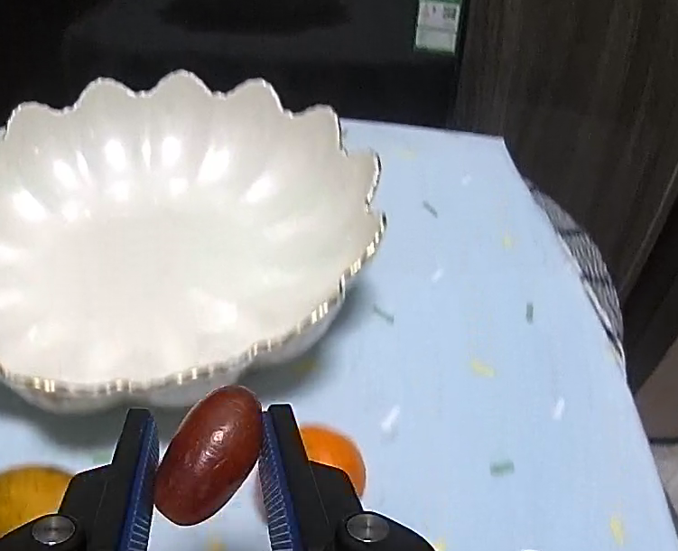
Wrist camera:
The distance between the lens and pixel (371, 5) is 19.8 in.
Taking depth into account, pixel (403, 499) and pixel (441, 219) are 8.4 in apart.
Measured from the camera, the farther of pixel (441, 219) and pixel (403, 499) is pixel (441, 219).
The depth of pixel (13, 518) is 7.1 in.
